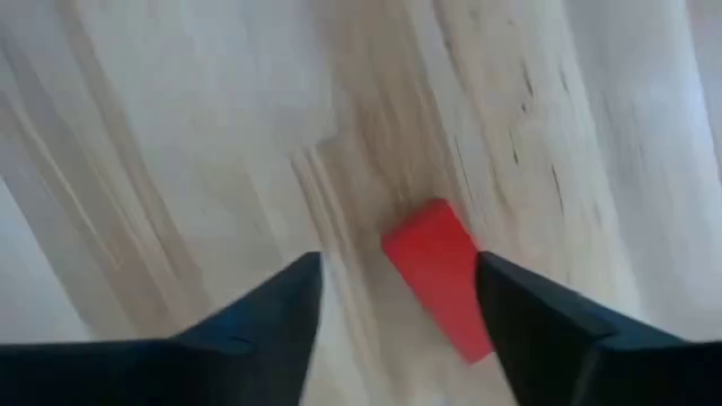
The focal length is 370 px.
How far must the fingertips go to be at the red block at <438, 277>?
3.9 centimeters in a straight line.

